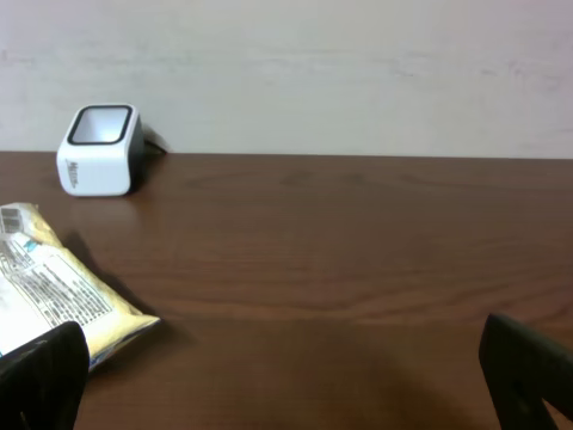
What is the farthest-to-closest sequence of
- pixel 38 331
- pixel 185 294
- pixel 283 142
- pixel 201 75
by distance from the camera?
pixel 283 142 → pixel 201 75 → pixel 185 294 → pixel 38 331

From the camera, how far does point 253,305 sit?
336mm

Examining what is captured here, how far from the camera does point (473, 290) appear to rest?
358mm

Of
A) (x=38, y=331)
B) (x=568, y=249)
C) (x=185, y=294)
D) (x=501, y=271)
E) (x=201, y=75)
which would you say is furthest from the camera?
(x=201, y=75)

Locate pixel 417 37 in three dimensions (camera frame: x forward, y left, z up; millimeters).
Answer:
(527, -177, 241)

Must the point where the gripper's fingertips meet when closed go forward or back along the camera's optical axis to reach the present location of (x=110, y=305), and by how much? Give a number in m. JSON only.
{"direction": "forward", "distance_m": 0.161}

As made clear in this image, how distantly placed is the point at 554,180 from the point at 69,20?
2.326 ft

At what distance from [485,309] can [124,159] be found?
41.7 centimetres

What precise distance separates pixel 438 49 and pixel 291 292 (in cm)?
40.4

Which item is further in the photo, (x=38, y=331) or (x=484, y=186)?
(x=484, y=186)

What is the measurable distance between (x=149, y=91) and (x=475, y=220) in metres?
0.476

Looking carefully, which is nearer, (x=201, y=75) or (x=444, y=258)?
(x=444, y=258)

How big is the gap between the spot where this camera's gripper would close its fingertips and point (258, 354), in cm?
21.2

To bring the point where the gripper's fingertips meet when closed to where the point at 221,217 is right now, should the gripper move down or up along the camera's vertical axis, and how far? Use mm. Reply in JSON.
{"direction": "up", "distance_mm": 31}

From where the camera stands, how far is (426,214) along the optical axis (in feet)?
1.544

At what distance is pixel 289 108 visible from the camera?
0.578 m

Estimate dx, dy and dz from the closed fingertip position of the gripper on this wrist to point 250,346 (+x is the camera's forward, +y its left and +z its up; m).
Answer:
(0.204, 0.025, -0.068)

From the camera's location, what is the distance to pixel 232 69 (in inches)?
21.62

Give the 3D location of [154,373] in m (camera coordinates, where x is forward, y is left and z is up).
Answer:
(0.277, 0.096, -0.115)

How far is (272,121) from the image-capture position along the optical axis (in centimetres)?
58.8

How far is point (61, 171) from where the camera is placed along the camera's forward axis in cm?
46.5

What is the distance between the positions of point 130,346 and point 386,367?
0.194 m

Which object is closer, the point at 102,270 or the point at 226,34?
the point at 102,270

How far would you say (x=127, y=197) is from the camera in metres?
0.492

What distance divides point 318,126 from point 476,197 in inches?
9.60

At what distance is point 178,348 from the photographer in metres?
0.296

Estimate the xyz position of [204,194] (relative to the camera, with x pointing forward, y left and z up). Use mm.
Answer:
(502, 107, 27)
